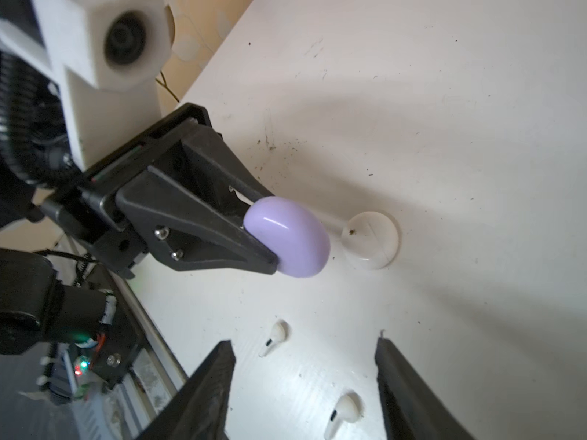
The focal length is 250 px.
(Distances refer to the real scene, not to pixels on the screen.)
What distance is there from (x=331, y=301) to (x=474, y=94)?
0.774 ft

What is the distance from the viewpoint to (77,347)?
0.33 meters

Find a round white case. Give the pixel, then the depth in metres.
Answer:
(369, 241), 0.221 metres

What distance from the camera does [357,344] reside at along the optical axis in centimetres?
20.0

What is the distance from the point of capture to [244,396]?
0.23 m

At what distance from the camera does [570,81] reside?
7.99 inches

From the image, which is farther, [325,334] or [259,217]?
[325,334]

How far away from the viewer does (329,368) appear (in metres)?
0.20

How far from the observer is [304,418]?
0.20 meters

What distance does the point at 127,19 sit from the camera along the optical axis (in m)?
0.09

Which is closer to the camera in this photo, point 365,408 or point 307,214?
point 307,214

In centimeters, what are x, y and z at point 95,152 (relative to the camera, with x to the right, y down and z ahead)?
(-10.1, -3.2, 12.9)

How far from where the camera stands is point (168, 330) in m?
0.30

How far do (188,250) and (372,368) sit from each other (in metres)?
0.16

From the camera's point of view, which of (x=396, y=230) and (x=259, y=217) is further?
(x=396, y=230)

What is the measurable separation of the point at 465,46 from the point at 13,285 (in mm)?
540

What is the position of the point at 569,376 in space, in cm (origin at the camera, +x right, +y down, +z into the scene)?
(16.2, 8.6, 14.2)

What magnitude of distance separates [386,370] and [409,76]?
30.4 centimetres
